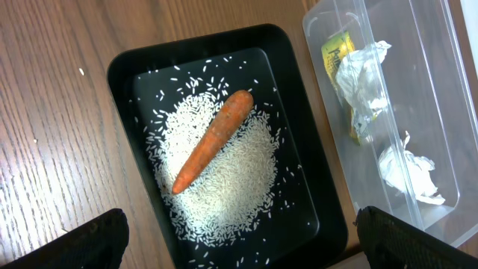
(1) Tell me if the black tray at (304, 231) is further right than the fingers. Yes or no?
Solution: yes
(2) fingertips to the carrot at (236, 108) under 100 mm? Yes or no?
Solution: no
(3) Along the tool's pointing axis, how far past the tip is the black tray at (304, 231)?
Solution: 14.9 cm
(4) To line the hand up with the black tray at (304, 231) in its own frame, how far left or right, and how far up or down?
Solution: right by 8.0 cm / down by 17.0 cm
